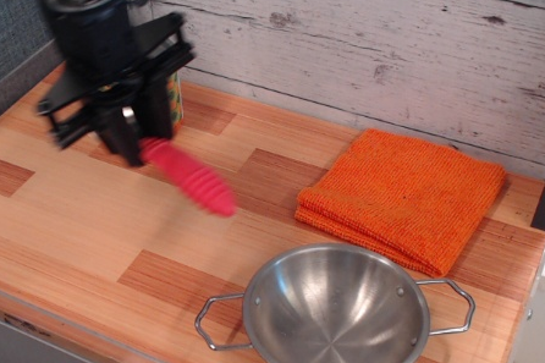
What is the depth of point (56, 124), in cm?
40.0
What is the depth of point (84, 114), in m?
0.411
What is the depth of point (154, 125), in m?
0.452
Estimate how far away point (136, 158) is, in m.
0.439
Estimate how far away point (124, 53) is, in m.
0.400
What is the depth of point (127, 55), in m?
0.403
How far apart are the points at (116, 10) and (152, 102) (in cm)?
6.4
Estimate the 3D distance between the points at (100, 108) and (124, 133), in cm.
2.2
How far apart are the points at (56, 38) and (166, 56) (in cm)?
6.3
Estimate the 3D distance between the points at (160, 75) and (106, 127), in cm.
4.3
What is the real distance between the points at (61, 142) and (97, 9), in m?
0.077
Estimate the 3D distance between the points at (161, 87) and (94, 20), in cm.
6.2
